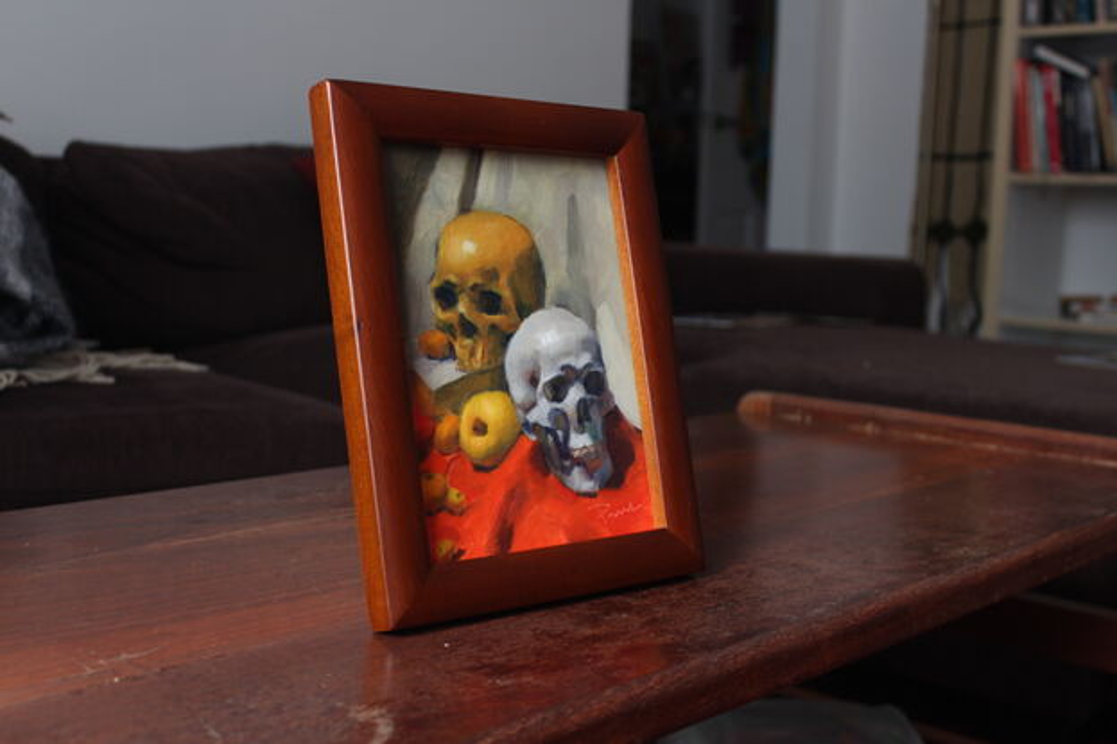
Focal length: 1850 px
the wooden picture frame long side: 0.230m
